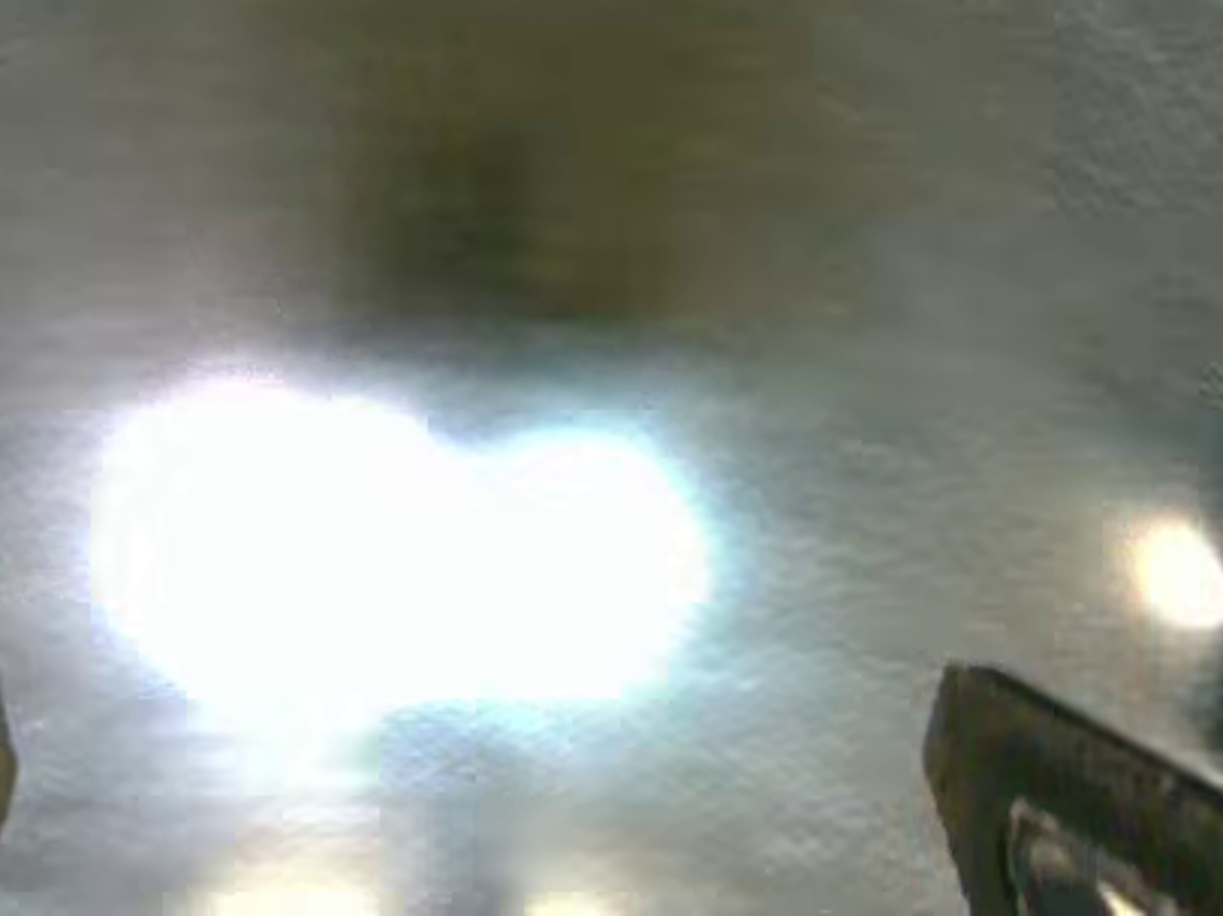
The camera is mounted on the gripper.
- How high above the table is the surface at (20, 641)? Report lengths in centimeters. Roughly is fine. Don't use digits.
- zero centimetres
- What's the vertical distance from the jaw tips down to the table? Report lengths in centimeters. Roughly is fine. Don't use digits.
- twelve centimetres
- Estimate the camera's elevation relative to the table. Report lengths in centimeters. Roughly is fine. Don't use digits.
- twenty-one centimetres
